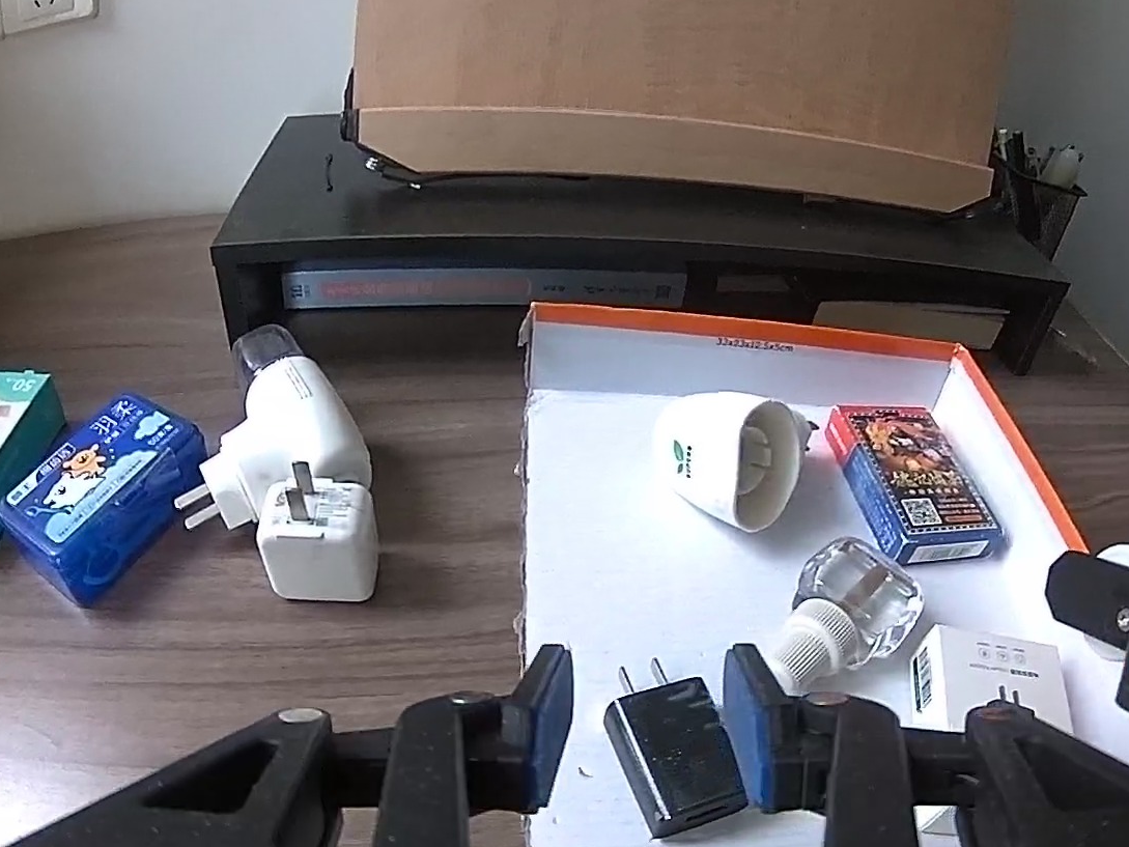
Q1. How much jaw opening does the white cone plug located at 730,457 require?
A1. Approximately 0.064 m

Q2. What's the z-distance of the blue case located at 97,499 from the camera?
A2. Approximately 0.248 m

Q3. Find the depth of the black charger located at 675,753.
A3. Approximately 0.231 m

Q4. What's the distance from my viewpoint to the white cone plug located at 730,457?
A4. Approximately 0.290 m

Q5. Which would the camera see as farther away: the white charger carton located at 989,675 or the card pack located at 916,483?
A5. The card pack

